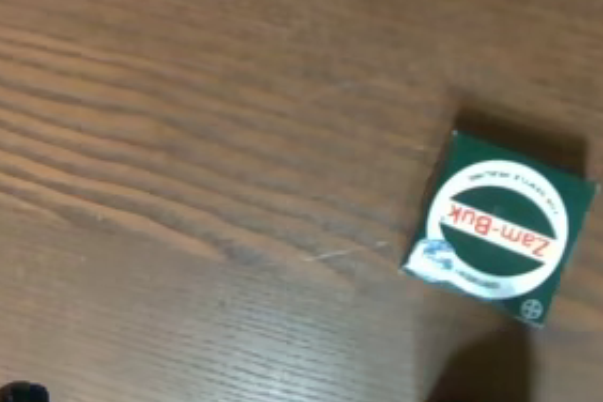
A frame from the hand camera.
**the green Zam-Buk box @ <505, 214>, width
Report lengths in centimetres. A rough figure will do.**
approximately 6 cm

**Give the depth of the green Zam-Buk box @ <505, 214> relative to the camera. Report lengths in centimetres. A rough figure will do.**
approximately 28 cm

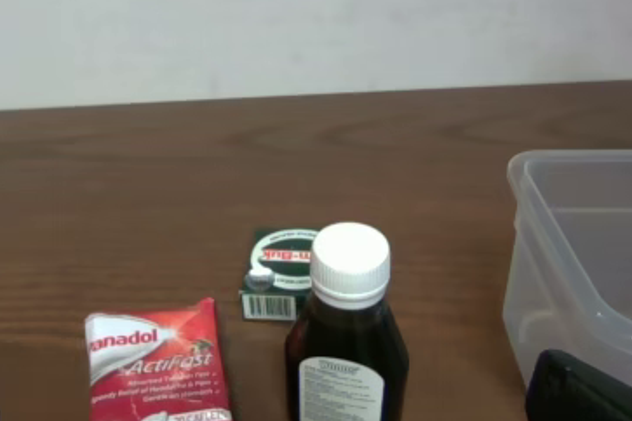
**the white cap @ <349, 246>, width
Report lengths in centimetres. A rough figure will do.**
approximately 3 cm

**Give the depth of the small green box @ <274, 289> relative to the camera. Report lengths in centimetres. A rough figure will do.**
approximately 32 cm

